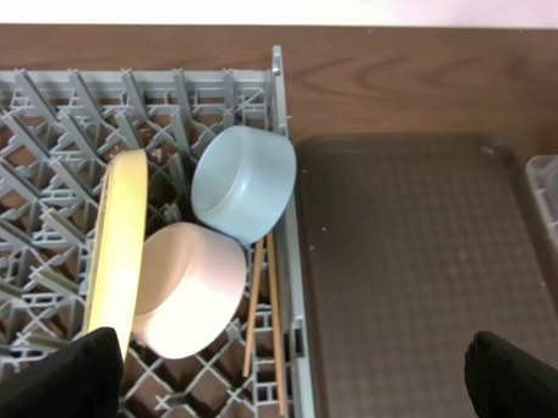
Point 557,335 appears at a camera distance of 16.6 in.
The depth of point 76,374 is 3.1 in.
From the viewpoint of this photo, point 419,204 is 18.8 in away.
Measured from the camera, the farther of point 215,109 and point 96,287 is point 215,109.
